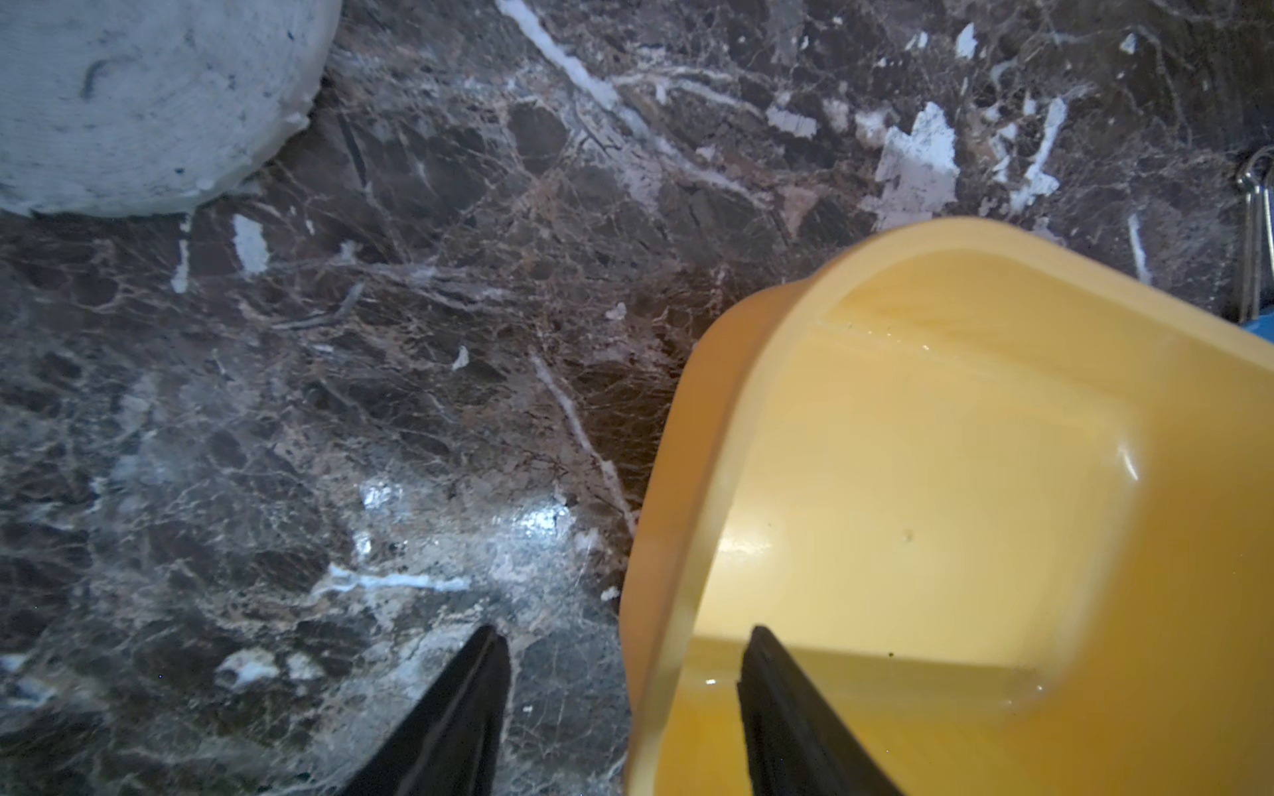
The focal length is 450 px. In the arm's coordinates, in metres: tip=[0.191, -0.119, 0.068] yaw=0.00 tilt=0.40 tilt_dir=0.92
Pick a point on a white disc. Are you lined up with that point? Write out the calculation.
White disc: pixel (138, 103)
Going straight down, the gripper lands at: (626, 648)
Gap right in the image ≈ -0.099 m
Gap up in the image ≈ 0.110 m
Image right, in the arm's axes = (cos(yaw), sin(yaw)) = (cos(0.00), sin(0.00)) = (1.000, 0.000)
Image up, in the arm's axes = (-sin(yaw), cos(yaw)) = (0.000, 1.000)
Move = gap right × image right + gap up × image up = -0.099 × (1.000, 0.000) + 0.110 × (0.000, 1.000) = (-0.099, 0.110) m
Target = tip + move = (0.191, -0.119) + (-0.099, 0.110) = (0.092, -0.009) m
Length of the move = √((-0.099)² + 0.110²) = 0.148 m
Lined up (within 0.02 m)? 0.148 ≥ 0.02, so no
